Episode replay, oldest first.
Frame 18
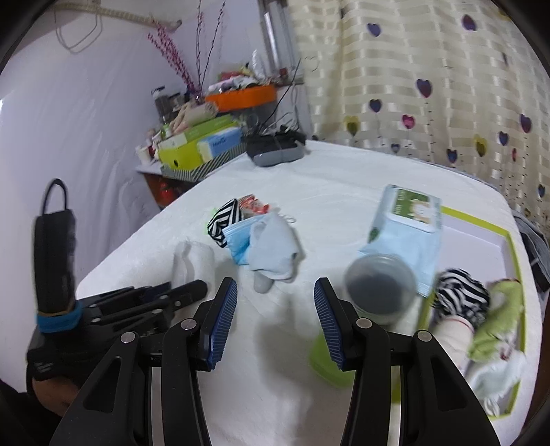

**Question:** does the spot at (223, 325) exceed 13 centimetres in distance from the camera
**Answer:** no

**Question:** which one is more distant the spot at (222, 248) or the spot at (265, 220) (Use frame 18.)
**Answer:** That would be the spot at (222, 248).

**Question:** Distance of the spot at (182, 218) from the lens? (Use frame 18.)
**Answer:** The spot at (182, 218) sits about 40.2 centimetres away.

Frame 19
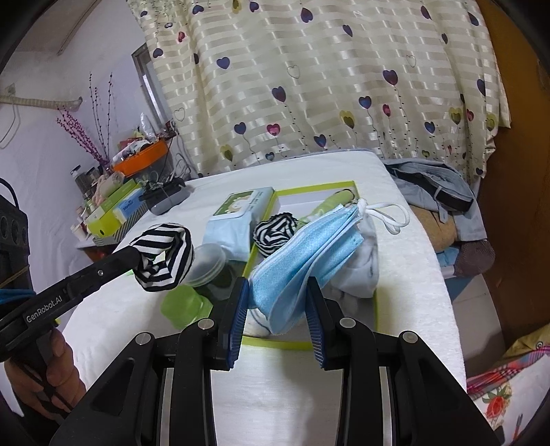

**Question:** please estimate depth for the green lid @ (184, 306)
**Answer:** It's about 20.8 centimetres away.

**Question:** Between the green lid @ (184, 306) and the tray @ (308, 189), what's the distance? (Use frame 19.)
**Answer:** They're about 28.6 centimetres apart.

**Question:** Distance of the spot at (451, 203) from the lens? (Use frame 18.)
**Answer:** Depth: 29.5 centimetres.

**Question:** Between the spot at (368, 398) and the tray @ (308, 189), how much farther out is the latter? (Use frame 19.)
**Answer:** That's about 34.1 centimetres.

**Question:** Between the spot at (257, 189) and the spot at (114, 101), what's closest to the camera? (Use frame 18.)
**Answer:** Looks like the spot at (257, 189).

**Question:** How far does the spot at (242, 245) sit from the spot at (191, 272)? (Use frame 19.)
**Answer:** roughly 7.8 centimetres

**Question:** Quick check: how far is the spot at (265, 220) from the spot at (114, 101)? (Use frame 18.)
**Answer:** About 111.5 centimetres apart.

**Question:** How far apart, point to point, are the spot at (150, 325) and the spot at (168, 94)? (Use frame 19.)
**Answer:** ~74.8 centimetres

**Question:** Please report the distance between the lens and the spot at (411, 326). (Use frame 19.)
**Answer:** The spot at (411, 326) sits about 16.6 centimetres away.

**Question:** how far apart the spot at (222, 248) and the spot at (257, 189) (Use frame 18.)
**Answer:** Close to 17.0 centimetres.

